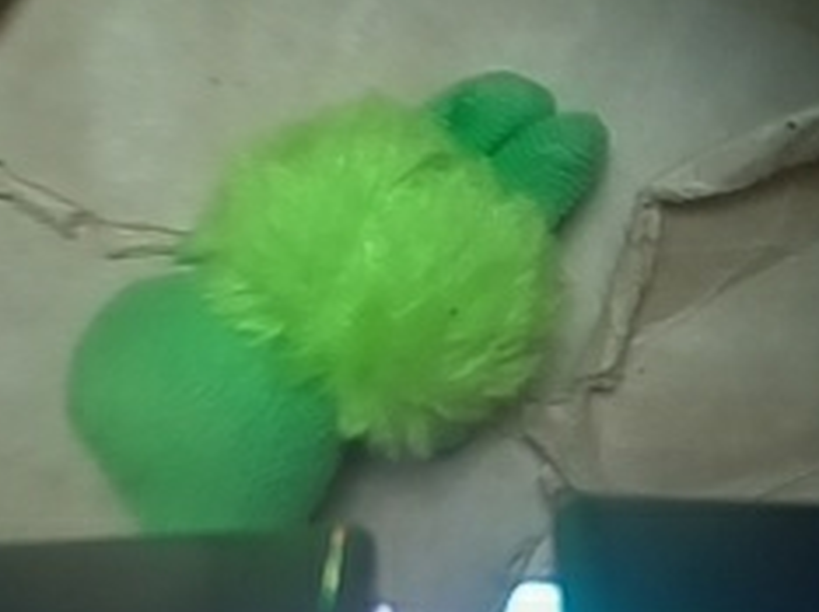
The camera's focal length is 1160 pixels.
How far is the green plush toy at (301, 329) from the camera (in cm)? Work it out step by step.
Actual size ≈ 7.8 cm
Edge pixels: (101, 467), (600, 124)
Size in pixels = √((600 − 101)² + (467 − 124)²) = 606 px
Depth = focal length × actual size / size in pixels = 1160 × 7.8 / 606 = 14.9 cm
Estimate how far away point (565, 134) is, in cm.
15.4
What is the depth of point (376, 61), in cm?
17.0
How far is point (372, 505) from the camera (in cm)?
16.2
